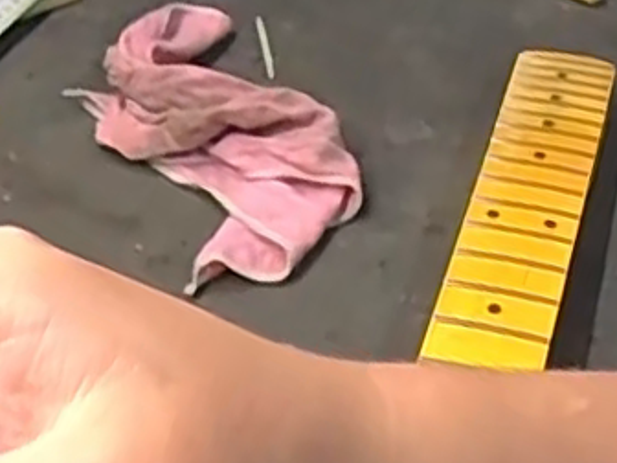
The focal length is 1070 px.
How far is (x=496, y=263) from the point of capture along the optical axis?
46.5 cm

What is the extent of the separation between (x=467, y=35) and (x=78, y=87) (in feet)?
0.814

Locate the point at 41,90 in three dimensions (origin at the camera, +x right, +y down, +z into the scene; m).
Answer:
(-0.150, -0.080, 0.610)

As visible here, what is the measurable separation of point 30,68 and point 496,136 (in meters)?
0.276

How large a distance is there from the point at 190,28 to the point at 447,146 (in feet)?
0.581

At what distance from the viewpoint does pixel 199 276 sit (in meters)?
0.495

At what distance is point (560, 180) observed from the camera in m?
0.511

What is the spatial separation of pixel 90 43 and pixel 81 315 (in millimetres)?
479

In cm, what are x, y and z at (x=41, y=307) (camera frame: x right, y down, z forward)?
(-5.1, 1.4, 21.2)

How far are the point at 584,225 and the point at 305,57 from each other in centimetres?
23.6

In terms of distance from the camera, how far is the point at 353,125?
1.962ft

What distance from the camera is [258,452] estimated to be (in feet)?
0.735

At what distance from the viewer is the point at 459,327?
1.425 ft

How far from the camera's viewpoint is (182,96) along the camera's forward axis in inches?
21.93

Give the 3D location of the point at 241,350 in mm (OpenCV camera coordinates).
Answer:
(-14, 26, 240)

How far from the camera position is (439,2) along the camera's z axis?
28.23 inches

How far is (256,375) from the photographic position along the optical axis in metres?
0.238
